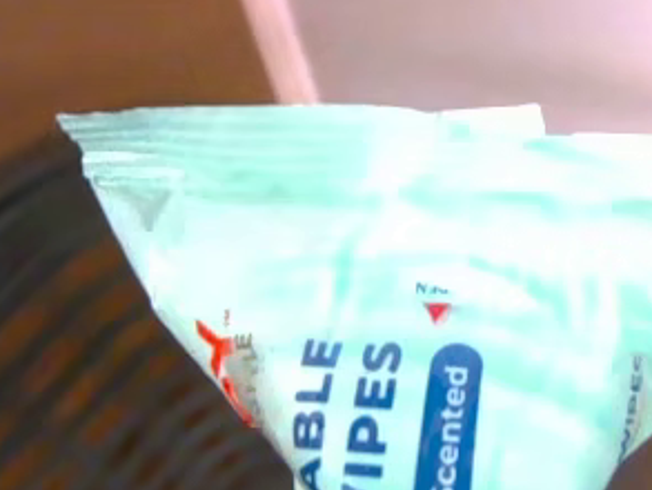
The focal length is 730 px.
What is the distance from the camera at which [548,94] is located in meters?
0.517

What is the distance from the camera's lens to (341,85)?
2.054 feet

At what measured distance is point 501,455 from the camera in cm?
6.3

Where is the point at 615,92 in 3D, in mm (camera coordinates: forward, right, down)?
(484, 205, -109)

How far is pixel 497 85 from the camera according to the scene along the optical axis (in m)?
0.536

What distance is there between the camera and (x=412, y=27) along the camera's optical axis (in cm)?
53.7

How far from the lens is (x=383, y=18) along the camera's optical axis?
54.6cm

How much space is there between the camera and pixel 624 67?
0.467 metres

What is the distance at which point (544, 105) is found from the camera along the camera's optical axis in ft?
1.727

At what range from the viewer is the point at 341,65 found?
607mm

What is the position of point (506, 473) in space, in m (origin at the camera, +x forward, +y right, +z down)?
(0.063, 0.016, 0.020)
